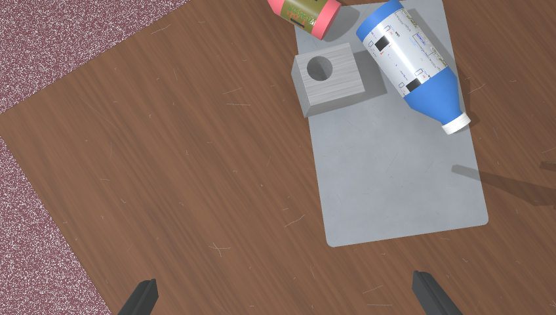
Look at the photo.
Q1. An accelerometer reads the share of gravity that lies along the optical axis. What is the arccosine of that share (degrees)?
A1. 8

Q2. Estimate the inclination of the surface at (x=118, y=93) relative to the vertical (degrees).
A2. 90

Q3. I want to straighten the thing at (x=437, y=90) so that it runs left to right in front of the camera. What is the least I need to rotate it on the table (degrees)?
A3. 55

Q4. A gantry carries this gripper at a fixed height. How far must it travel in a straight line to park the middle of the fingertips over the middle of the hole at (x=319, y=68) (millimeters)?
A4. 189

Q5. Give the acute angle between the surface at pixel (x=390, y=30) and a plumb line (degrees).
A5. 63

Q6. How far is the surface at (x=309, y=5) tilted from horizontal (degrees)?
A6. 22

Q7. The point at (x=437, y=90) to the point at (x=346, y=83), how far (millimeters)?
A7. 106

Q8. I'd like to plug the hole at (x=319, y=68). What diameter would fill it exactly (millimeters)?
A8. 30

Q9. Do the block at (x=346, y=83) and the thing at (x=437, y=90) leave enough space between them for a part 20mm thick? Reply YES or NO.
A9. YES

